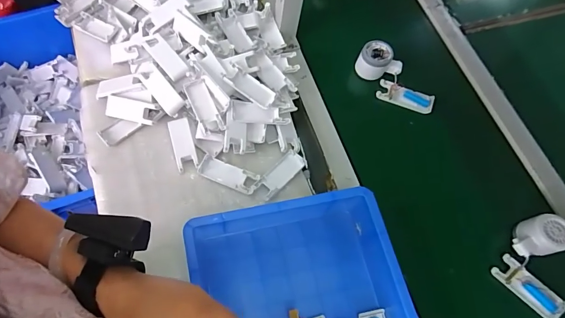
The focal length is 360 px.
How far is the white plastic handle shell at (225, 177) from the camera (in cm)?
62.4
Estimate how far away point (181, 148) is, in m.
0.632
